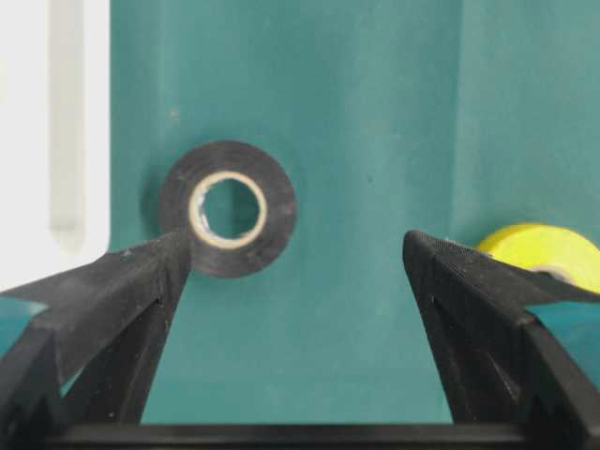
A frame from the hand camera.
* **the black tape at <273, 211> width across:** 6 cm
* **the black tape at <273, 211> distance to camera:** 29 cm
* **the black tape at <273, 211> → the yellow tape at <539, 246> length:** 13 cm
